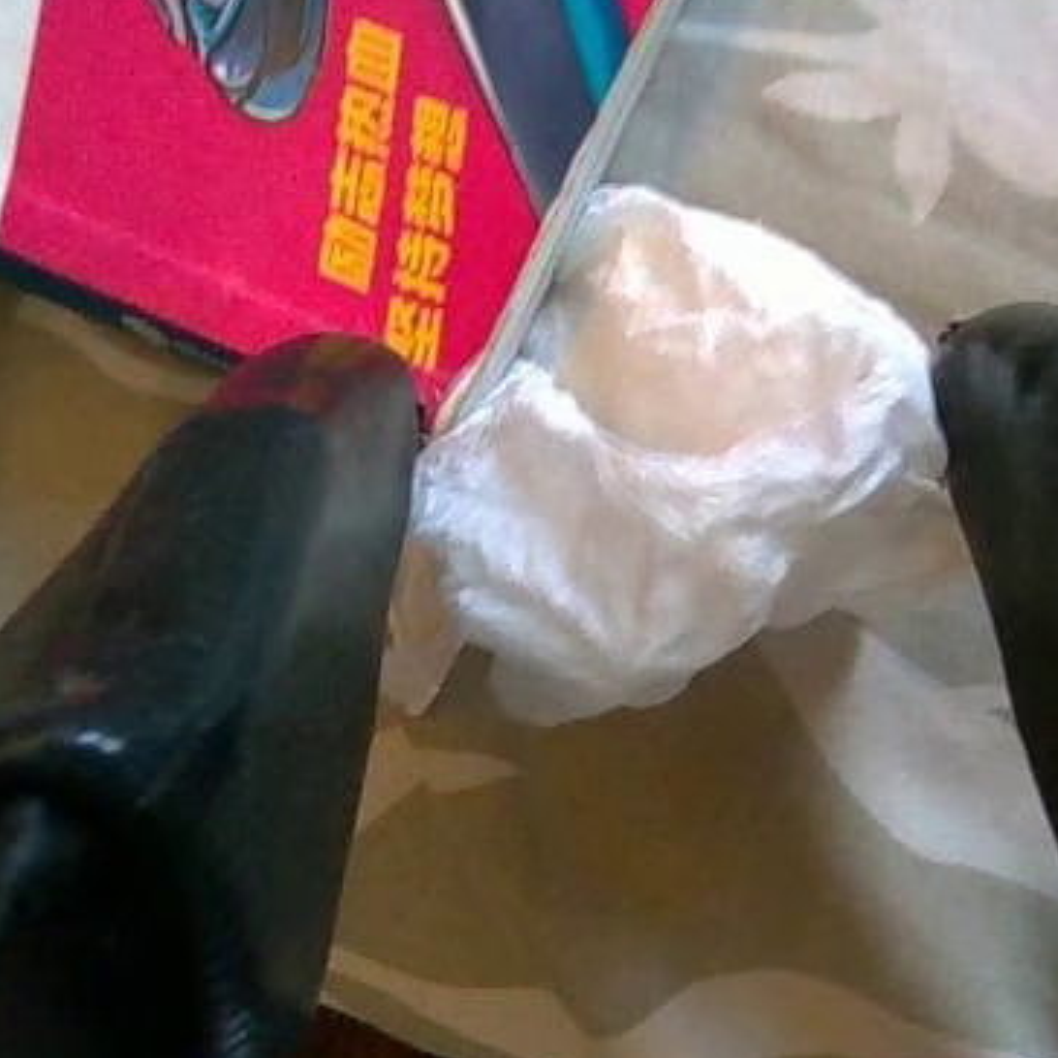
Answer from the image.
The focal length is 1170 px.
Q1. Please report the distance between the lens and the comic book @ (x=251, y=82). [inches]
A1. about 4.5 inches

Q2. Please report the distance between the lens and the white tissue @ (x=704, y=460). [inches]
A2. about 3.9 inches

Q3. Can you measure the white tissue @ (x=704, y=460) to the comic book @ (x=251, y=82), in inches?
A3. about 2.4 inches

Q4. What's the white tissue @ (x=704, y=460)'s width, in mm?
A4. about 47 millimeters

